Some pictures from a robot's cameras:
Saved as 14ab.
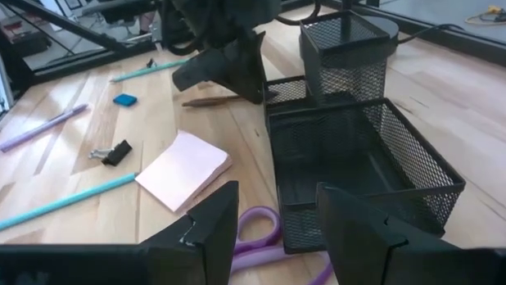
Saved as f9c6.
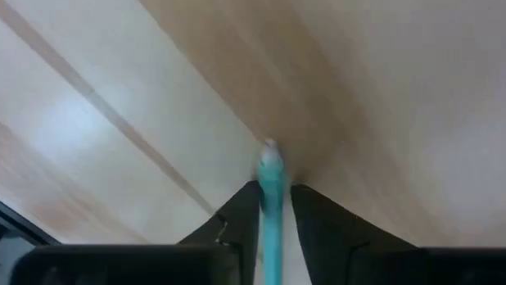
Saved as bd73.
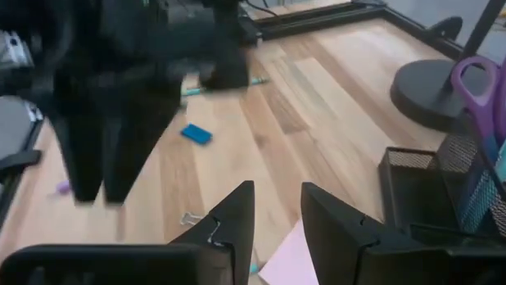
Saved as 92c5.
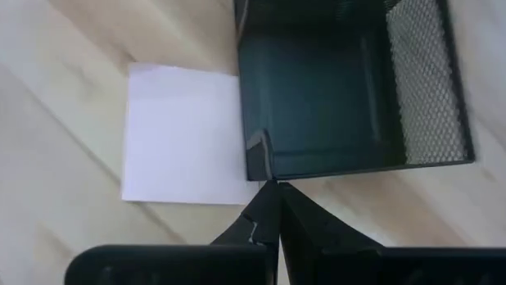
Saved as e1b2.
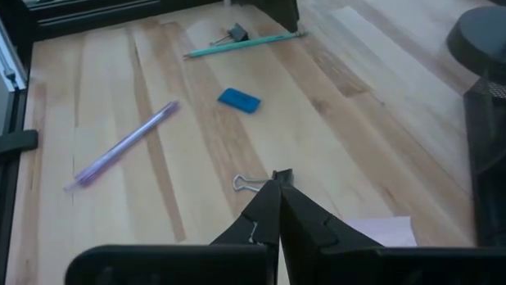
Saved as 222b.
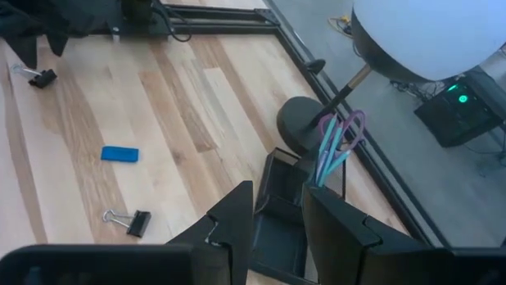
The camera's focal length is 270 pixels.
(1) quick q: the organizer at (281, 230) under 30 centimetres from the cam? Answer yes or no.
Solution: no
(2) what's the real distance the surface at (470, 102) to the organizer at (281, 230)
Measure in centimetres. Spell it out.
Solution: two hundred seventy-seven centimetres
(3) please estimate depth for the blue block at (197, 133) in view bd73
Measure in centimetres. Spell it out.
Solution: thirty-nine centimetres
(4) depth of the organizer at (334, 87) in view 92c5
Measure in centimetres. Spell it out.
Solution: eighteen centimetres
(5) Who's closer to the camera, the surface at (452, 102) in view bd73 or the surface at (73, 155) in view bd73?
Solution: the surface at (73, 155) in view bd73
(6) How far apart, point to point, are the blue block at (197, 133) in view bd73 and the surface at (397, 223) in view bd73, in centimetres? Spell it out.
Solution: twenty-seven centimetres
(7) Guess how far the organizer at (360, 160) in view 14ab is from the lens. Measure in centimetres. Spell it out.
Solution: twenty-four centimetres
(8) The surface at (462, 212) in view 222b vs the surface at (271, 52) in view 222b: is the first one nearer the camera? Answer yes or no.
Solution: no
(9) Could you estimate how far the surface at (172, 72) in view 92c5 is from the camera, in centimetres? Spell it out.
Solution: sixteen centimetres
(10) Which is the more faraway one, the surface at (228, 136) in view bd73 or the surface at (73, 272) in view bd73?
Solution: the surface at (228, 136) in view bd73
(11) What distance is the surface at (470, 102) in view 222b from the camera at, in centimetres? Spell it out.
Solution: two hundred thirty-seven centimetres
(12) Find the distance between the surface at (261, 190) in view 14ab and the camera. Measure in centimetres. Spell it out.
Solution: twenty-four centimetres
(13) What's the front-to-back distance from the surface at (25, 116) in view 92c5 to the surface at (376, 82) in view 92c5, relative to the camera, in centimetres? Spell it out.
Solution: four centimetres
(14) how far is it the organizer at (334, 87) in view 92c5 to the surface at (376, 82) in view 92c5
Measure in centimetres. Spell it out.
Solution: three centimetres
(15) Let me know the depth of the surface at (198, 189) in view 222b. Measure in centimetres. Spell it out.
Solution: forty-two centimetres
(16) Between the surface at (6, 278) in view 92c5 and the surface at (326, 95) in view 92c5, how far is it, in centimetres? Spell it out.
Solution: twenty-one centimetres
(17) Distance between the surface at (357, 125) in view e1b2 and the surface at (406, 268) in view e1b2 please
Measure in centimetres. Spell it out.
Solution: twenty-eight centimetres
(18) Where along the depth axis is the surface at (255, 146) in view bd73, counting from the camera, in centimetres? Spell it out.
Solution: thirty-seven centimetres
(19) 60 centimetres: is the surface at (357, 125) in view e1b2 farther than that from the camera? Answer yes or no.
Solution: no
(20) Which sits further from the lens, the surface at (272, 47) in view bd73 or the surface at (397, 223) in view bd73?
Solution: the surface at (272, 47) in view bd73
